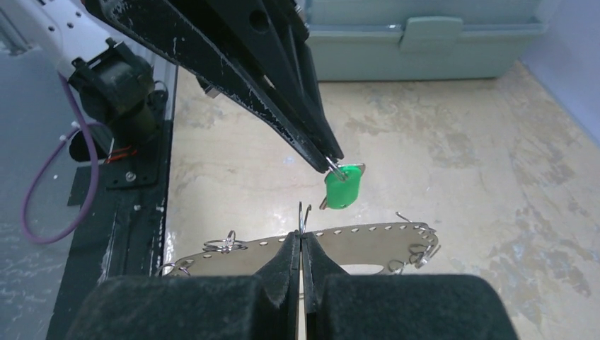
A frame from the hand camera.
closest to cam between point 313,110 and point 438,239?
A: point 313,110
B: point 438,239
A
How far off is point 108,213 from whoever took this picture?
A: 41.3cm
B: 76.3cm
A
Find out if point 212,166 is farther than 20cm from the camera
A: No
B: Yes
B
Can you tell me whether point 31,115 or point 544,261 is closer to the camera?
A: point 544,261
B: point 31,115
A
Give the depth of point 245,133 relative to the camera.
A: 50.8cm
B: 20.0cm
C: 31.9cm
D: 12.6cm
A
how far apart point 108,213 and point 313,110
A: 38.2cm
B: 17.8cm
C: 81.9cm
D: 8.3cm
A
